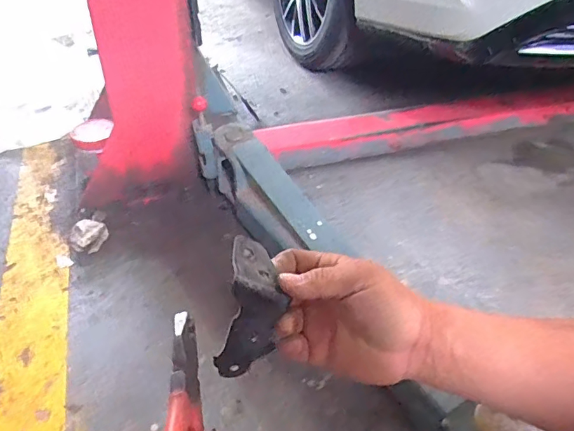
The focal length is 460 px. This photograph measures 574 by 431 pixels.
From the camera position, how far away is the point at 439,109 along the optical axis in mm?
1463

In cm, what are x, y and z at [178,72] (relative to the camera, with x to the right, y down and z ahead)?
(-22.9, -30.1, 96.4)

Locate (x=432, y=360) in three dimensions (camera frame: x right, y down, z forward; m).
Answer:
(0.102, 0.102, 0.331)

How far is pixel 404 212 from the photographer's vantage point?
1087 millimetres

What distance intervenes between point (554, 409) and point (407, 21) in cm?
114.4

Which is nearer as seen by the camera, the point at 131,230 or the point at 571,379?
the point at 571,379

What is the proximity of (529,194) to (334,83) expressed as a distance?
718 millimetres

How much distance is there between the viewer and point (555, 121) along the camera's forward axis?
1.390 meters

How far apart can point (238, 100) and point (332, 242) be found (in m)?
0.719

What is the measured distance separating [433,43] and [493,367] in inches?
42.27

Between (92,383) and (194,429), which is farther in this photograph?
(92,383)

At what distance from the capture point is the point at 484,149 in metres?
1.442

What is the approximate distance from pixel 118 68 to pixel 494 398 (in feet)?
2.891

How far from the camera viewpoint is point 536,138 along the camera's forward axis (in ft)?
4.682

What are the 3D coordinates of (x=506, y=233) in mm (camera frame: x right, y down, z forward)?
(507, 42, 1097)

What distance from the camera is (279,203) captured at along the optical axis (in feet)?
3.033

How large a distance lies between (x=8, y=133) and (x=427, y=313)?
139.9 centimetres

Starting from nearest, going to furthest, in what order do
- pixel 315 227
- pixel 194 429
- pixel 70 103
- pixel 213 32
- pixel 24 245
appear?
pixel 194 429 < pixel 315 227 < pixel 24 245 < pixel 70 103 < pixel 213 32

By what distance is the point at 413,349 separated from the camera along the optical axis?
329 mm

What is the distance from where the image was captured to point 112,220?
1.056 m

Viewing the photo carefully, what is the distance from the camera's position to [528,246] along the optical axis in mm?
1098

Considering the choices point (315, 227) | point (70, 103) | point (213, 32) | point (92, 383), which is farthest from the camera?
point (213, 32)

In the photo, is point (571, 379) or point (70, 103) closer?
point (571, 379)
